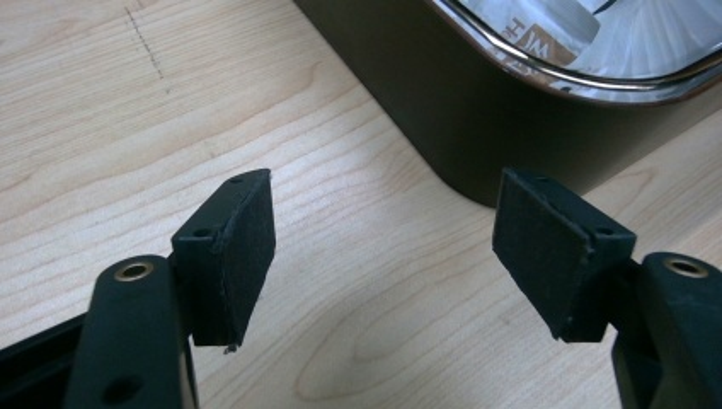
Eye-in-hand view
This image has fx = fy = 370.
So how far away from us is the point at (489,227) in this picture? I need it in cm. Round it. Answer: Depth: 15 cm.
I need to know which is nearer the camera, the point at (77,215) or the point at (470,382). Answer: The point at (470,382) is closer to the camera.
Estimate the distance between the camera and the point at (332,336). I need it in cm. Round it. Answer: It's about 12 cm away.
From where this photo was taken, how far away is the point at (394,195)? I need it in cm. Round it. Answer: Roughly 15 cm.
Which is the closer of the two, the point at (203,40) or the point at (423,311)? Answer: The closer one is the point at (423,311).
